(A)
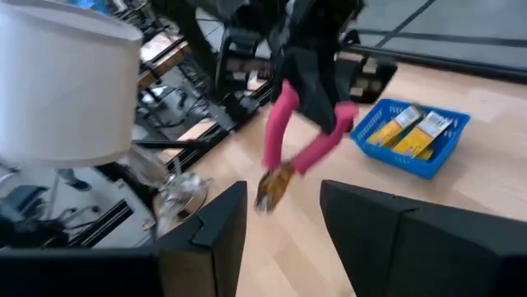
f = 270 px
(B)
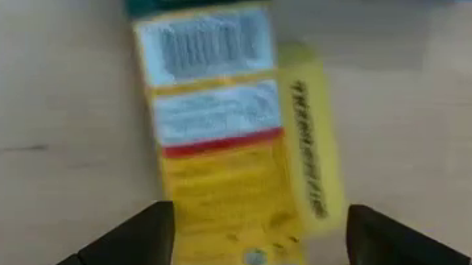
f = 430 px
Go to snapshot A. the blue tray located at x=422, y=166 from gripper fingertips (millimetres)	386
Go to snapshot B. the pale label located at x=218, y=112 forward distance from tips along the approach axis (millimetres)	10
